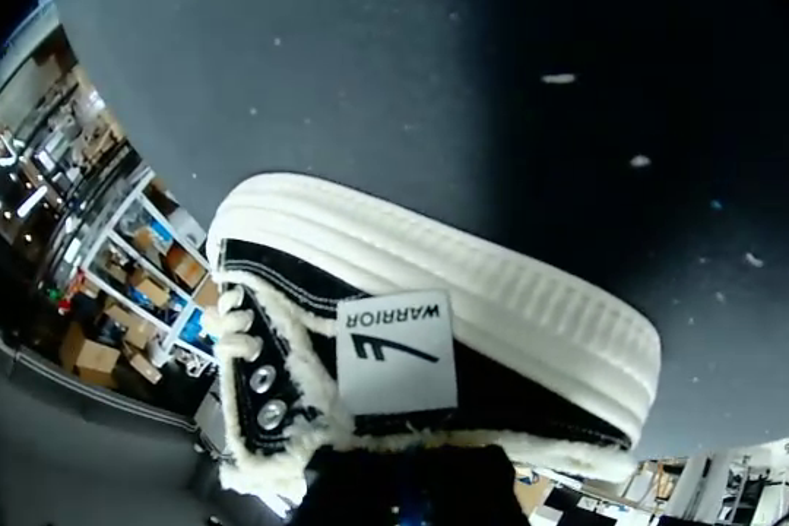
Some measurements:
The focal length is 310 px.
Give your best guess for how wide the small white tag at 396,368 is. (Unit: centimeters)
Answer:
3.6 cm.
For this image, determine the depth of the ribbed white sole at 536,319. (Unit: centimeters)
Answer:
8.5 cm.
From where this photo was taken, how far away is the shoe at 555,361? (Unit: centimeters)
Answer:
8.0 cm.
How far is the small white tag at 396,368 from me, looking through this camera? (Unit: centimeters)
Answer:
8.9 cm.
